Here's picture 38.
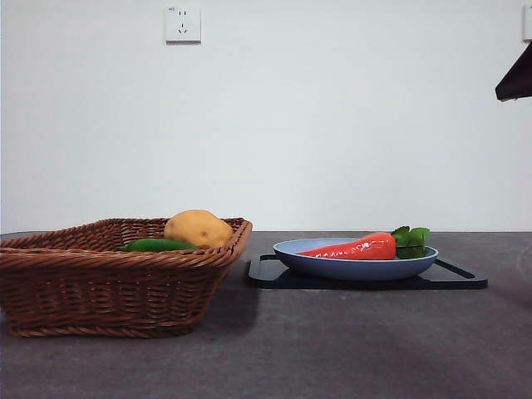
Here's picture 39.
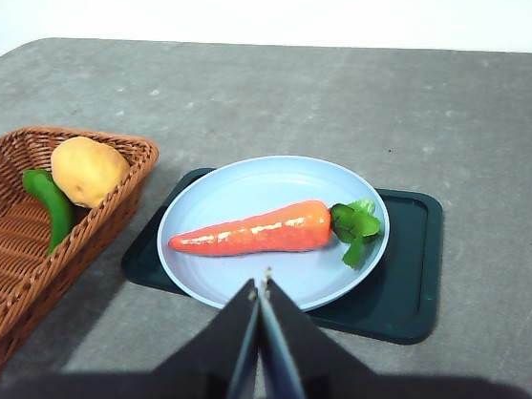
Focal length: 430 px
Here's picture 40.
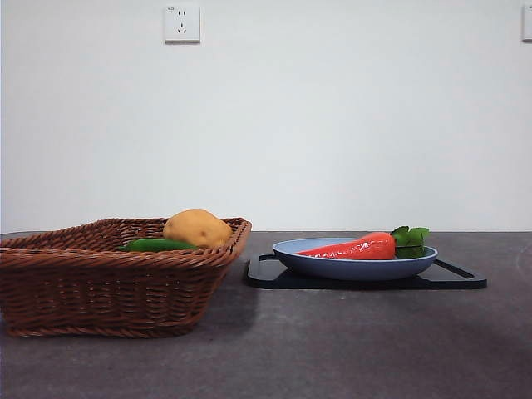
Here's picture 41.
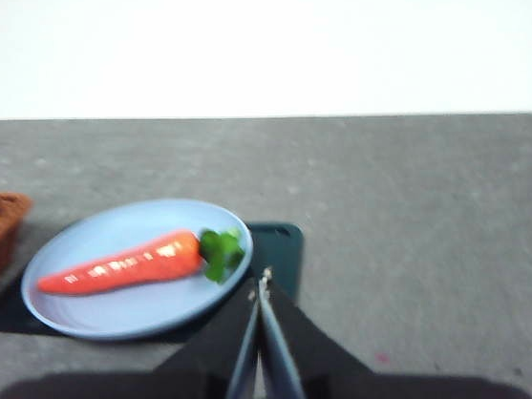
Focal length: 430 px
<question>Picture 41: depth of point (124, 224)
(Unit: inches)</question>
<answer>17.7 in.</answer>
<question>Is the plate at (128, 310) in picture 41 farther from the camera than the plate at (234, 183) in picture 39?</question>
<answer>No.</answer>
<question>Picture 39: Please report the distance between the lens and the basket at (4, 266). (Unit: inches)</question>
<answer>15.4 in.</answer>
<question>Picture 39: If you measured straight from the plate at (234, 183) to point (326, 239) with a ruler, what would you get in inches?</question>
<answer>4.9 in.</answer>
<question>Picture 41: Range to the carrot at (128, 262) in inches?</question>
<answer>14.4 in.</answer>
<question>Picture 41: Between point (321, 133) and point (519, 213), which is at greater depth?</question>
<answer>Point (321, 133).</answer>
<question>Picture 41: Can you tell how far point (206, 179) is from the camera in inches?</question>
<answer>22.6 in.</answer>
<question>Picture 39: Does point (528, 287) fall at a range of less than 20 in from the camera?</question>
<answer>Yes.</answer>
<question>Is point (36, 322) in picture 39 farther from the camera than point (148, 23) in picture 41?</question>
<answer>No.</answer>
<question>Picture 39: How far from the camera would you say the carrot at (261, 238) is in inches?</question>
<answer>13.8 in.</answer>
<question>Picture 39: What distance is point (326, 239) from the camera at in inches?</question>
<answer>13.7 in.</answer>
